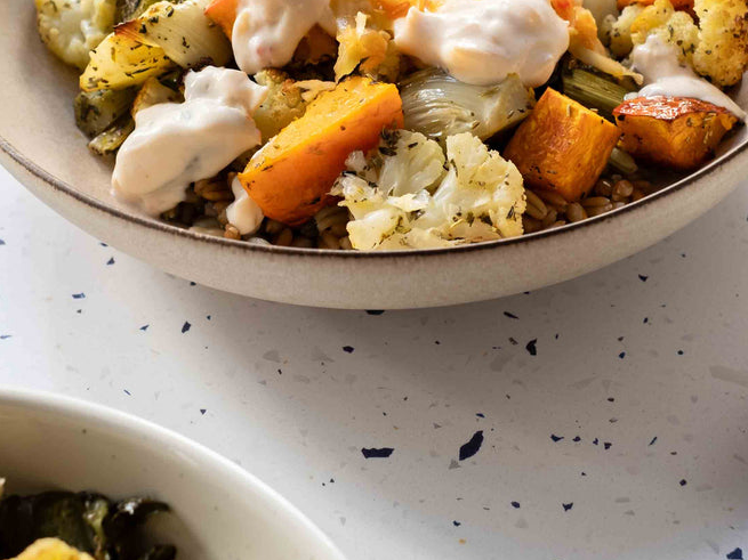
So which is further, the charred vegetable piece at <86, 534> or the bowl of roasted vegetables at <385, 6>?

the bowl of roasted vegetables

Guess how far the roasted butternut squash chunk at <320, 147> is from the lens. Report lengths in inches.

approximately 20.1 inches

Please tell me the depth of pixel <381, 347> as seen from the camera. Report lengths in inches.

approximately 20.6 inches

Checking: how far is pixel <381, 347> from the bowl of roasted vegetables at <385, 6>, in inches?

approximately 3.2 inches

